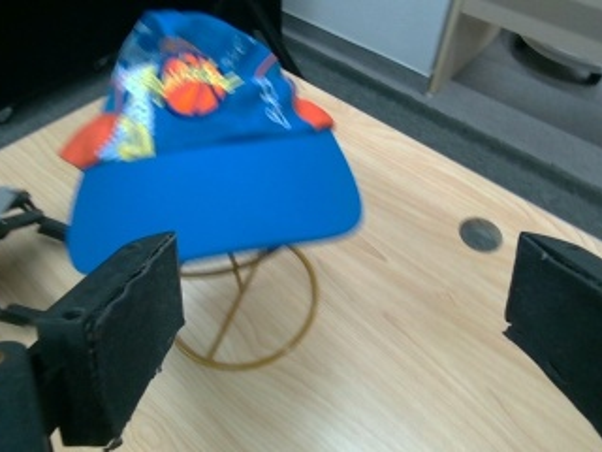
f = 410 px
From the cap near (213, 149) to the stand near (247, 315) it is 24.6 centimetres.
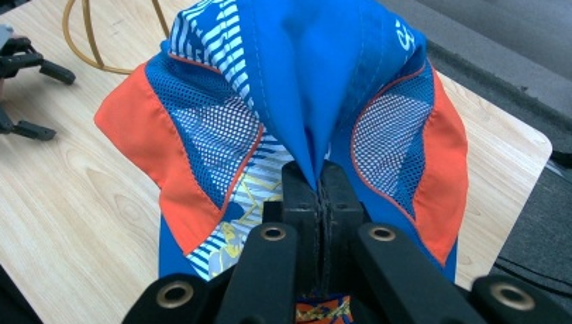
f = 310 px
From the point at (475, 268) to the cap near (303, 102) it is 36.1 centimetres.
